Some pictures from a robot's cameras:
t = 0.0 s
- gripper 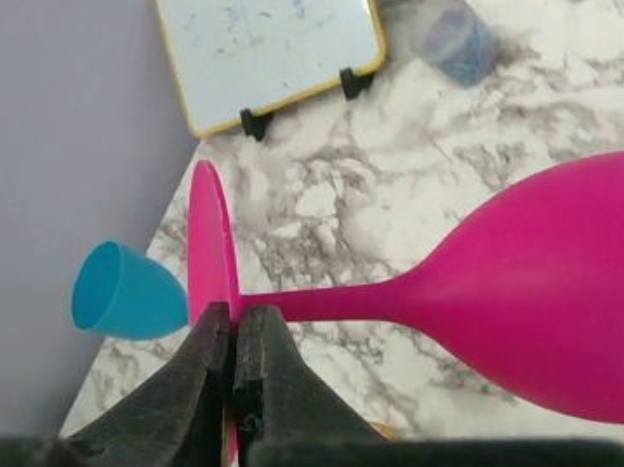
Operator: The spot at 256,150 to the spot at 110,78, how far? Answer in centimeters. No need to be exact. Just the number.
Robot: 21
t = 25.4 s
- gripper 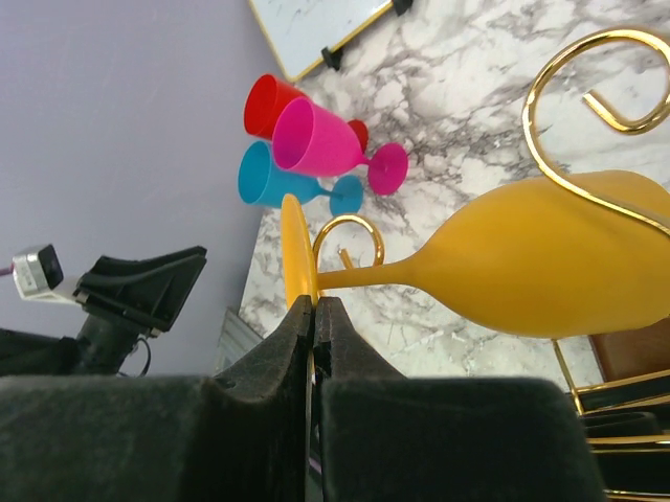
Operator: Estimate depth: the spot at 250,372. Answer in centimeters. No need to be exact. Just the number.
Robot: 8
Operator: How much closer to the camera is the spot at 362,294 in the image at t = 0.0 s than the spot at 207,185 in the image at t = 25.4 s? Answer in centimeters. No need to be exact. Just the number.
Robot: 61
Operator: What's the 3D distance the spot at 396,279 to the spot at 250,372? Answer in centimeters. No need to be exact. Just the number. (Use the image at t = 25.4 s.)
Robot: 11
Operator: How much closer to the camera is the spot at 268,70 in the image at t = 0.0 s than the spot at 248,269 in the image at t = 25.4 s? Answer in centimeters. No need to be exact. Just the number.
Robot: 15
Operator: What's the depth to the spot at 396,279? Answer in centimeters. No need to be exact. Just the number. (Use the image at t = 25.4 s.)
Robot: 18
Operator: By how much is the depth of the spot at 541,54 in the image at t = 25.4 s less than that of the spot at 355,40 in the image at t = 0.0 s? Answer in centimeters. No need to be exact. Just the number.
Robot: 23
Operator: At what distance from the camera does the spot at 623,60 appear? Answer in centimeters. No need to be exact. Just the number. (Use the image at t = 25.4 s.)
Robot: 37
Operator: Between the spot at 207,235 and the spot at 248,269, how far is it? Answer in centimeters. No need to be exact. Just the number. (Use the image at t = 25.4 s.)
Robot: 12
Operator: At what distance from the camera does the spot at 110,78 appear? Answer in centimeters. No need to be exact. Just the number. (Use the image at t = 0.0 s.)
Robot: 83
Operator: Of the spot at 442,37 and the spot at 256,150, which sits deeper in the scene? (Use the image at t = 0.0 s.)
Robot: spot at 256,150
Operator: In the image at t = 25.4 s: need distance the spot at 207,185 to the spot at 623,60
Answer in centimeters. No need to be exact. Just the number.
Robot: 65
